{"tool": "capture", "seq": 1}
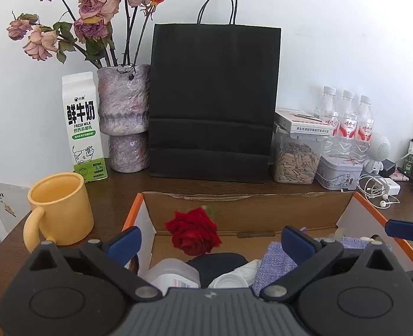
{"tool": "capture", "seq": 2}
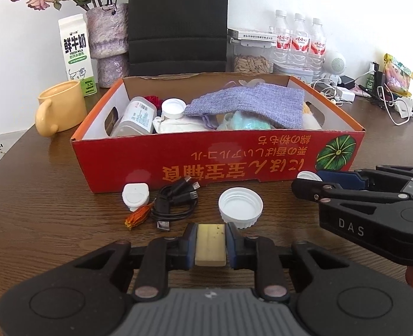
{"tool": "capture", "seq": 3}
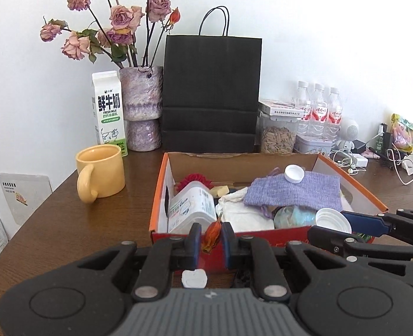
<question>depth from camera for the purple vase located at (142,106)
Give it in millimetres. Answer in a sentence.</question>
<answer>Relative to the camera, the purple vase located at (142,106) sits at a depth of 548 mm.</answer>
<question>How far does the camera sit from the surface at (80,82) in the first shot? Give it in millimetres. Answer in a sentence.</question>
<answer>Seen from the camera, the surface at (80,82) in the first shot lies at a depth of 370 mm.</answer>
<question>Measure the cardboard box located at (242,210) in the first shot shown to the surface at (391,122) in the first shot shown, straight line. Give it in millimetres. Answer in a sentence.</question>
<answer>A string stretched from the cardboard box located at (242,210) in the first shot shown to the surface at (391,122) in the first shot shown would measure 596 mm.</answer>
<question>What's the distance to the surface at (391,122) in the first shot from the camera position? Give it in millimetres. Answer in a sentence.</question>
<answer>The range from the camera to the surface at (391,122) in the first shot is 492 mm.</answer>
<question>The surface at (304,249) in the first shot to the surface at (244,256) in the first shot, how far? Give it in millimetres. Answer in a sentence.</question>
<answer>A string stretched from the surface at (304,249) in the first shot to the surface at (244,256) in the first shot would measure 187 mm.</answer>
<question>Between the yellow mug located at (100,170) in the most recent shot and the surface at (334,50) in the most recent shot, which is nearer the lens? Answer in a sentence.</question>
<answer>The nearer to the camera, of the surface at (334,50) in the most recent shot and the yellow mug located at (100,170) in the most recent shot, is the yellow mug located at (100,170) in the most recent shot.</answer>
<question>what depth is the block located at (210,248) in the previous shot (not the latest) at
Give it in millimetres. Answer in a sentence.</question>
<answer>Measured from the camera, the block located at (210,248) in the previous shot (not the latest) is 122 mm away.</answer>
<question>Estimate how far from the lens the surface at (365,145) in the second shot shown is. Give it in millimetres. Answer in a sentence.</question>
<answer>Relative to the camera, the surface at (365,145) in the second shot shown sits at a depth of 327 mm.</answer>
